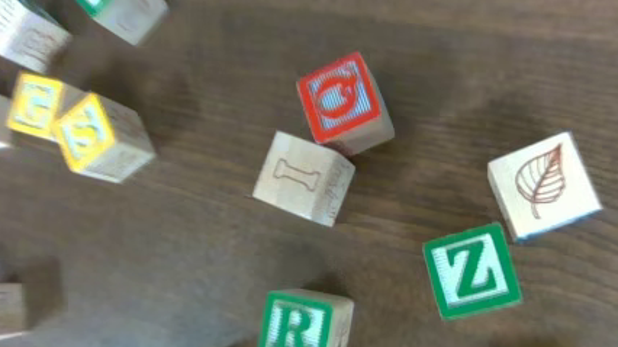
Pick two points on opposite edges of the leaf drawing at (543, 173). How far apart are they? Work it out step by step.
Real size ≈ 1.6 cm
Endpoints: (533, 158), (558, 195)
Size in pixels = sqrt((558 - 533)^2 + (195 - 158)^2) = 45 px
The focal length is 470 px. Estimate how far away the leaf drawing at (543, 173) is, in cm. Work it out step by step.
Distance from the camera = focal length * real size / size in pixels = 470 * 1.6 / 45 = 16.7 cm
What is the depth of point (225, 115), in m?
0.248
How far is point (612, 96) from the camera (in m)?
0.194
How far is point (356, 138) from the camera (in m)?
0.205
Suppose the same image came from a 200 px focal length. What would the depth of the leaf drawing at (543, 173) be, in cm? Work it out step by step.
Distance from the camera = focal length * real size / size in pixels = 200 * 1.6 / 45 = 7.1 cm
